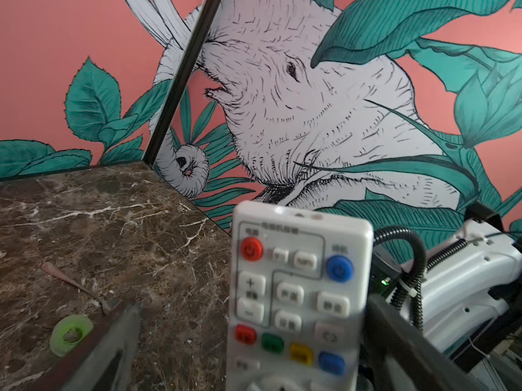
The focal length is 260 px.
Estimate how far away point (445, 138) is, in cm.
60.7
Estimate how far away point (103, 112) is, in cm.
70.8
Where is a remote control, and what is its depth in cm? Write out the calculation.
Position in the image: (299, 253)
Edges: (229, 300), (365, 306)
Apparent size = sqrt((365 - 229)**2 + (306 - 300)**2) = 136 px
Real size ~ 4.6 cm
Distance from the camera = focal length * real size / apparent size = 260 * 4.6 / 136 = 8.8 cm
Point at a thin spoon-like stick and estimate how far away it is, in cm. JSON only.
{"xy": [48, 266], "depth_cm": 43.9}
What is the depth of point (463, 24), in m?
0.567
